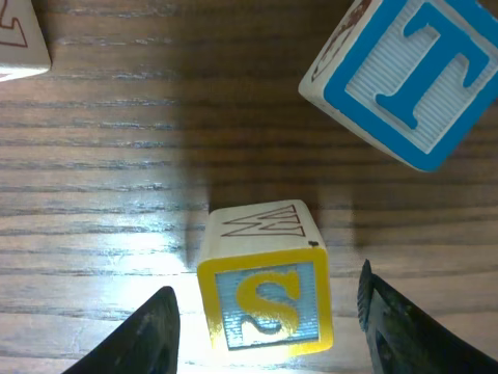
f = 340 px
Where, right or left, would the block at (419, 61) be in a left-right mirrored copy of the picture?
left
Does moving the block at (419, 61) leftward, as the camera sees it, eat into the gap between it and the cube at (261, 271)?
yes
Scanning the image column by column from left to right, which do you reach first, the cube at (261, 271) or the blue letter at (453, 45)?
the cube
Which side, right or left, should the arm veer to avoid clipping the blue letter at (453, 45)?
left
If the photo were flipped upside down, which of the cube at (261, 271) or the blue letter at (453, 45) would end up nearer the top edge?
the cube
